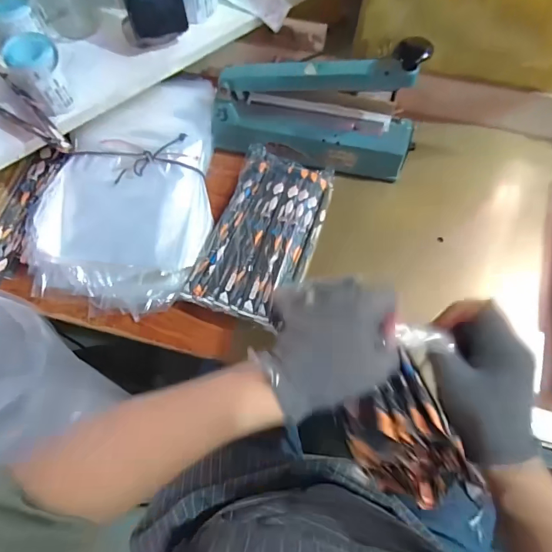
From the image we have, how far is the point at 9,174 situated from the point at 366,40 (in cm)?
60.4

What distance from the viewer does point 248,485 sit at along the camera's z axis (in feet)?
1.42

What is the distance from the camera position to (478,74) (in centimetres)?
59.2

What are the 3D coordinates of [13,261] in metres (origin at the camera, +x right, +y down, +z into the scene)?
(-0.379, -0.021, 0.538)

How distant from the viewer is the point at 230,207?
1.808ft

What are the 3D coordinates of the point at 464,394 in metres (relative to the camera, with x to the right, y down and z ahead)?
(0.142, 0.089, 0.286)

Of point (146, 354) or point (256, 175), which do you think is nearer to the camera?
point (256, 175)

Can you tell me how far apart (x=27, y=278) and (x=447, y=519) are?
634mm

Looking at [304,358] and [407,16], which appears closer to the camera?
[304,358]

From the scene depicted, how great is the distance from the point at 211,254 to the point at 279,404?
0.30 meters

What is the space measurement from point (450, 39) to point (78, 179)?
1.889 ft

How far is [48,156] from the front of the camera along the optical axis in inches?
23.53

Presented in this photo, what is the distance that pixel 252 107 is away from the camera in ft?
1.88

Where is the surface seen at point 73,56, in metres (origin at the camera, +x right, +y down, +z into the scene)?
(-0.291, -0.317, 0.543)

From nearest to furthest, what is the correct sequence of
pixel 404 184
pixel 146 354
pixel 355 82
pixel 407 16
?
pixel 355 82 < pixel 407 16 < pixel 404 184 < pixel 146 354

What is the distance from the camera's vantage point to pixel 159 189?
1.743 ft

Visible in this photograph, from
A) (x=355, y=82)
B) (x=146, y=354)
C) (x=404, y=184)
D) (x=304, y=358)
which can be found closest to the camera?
(x=304, y=358)

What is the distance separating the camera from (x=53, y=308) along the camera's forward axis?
1.720 ft

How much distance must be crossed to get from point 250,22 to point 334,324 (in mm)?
538

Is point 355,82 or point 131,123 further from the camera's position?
point 131,123

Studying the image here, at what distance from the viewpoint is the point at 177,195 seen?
21.13 inches

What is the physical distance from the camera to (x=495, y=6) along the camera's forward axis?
1.668 feet

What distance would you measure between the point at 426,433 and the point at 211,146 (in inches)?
19.78
